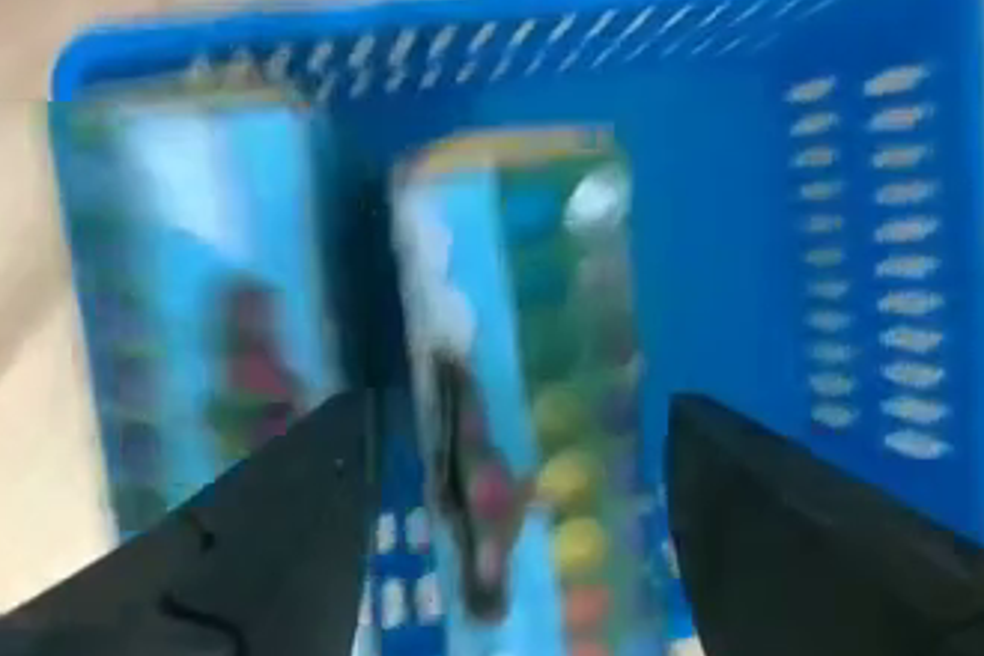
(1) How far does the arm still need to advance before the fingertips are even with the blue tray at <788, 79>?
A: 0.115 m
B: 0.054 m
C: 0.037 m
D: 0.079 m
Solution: A
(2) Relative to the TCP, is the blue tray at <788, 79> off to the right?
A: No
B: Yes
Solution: B
